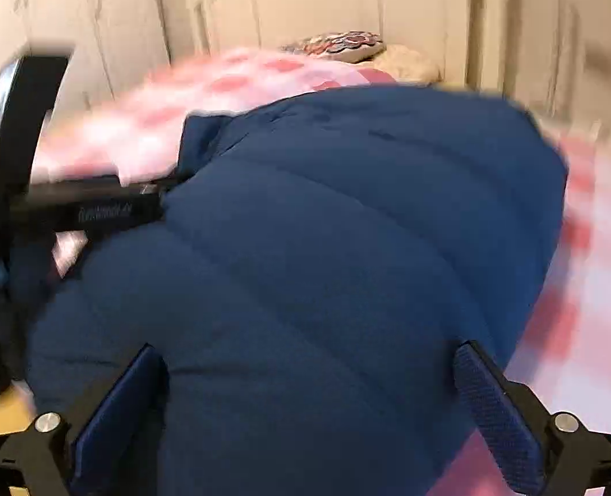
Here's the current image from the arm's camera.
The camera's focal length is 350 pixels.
Prompt: Where along the depth axis is the jacket located at x=321, y=285, counting from the camera?
Options: 0.20 m | 0.07 m | 0.11 m
Response: 0.11 m

Prompt: Range to the surface at x=586, y=404?
Options: 0.14 m | 0.31 m
Response: 0.14 m

Prompt: How far does the camera sit from the surface at x=281, y=287?
Options: 0.11 m | 0.07 m
Response: 0.11 m

Prompt: Estimate the distance from the camera to the surface at x=377, y=261.
Options: 0.17 m | 0.12 m | 0.35 m | 0.24 m
Response: 0.12 m

